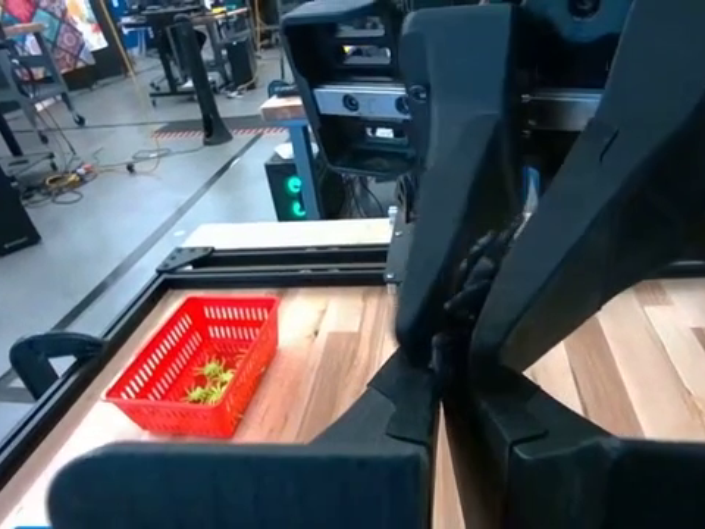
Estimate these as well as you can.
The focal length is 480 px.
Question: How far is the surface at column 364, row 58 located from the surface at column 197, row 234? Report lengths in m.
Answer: about 0.701 meters

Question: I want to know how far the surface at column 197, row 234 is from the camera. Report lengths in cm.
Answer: about 80.9 centimeters

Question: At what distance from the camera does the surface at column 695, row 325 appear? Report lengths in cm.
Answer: about 46.1 centimeters

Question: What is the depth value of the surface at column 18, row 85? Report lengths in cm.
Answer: about 392.4 centimeters

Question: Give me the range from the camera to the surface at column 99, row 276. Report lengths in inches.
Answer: about 100.6 inches

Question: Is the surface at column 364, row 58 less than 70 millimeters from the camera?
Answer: no

